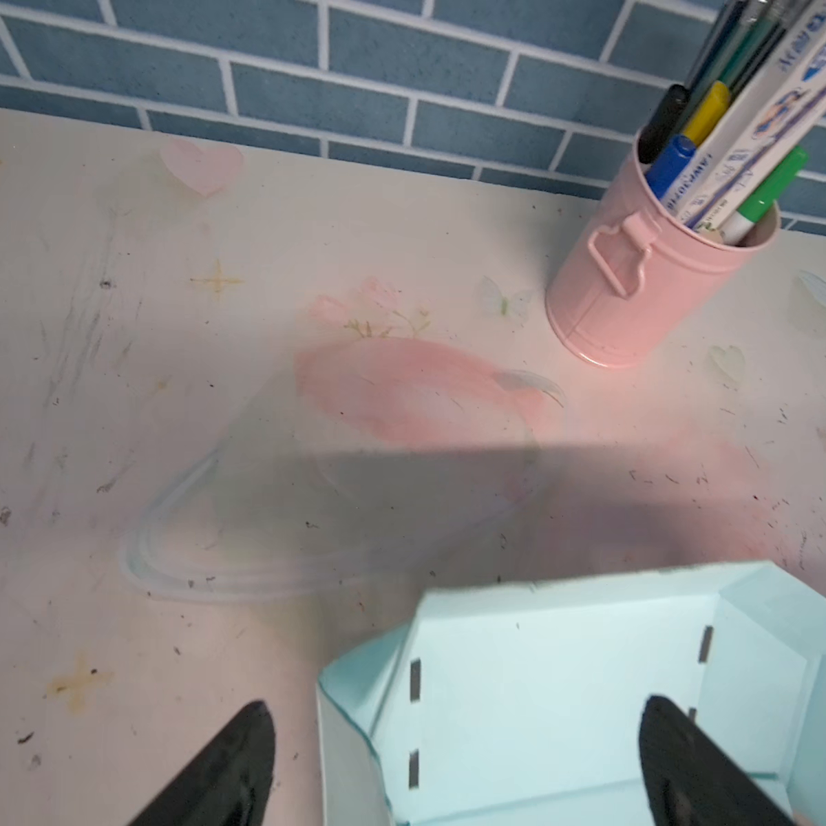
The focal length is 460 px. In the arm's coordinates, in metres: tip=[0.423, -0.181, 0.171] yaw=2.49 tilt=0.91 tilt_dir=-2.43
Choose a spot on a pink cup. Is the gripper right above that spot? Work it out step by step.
Pink cup: pixel (643, 270)
Where the gripper would land: (368, 694)
Error right in the picture ≈ 0.139 m
Error up in the picture ≈ 0.209 m
Picture right, in the arm's axes = (cos(yaw), sin(yaw)) = (cos(2.49), sin(2.49)) = (-0.795, 0.606)
Picture up, in the arm's axes = (-sin(yaw), cos(yaw)) = (-0.606, -0.795)
Move = error right * picture right + error up * picture up = 0.139 * (-0.795, 0.606) + 0.209 * (-0.606, -0.795) = (-0.237, -0.082) m
Goal = tip + move = (0.423, -0.181) + (-0.237, -0.082) = (0.186, -0.263) m
Distance to move = sqrt((-0.237)^2 + (-0.082)^2) = 0.251 m
Lined up (within 0.02 m)? 0.251 >= 0.02, so no
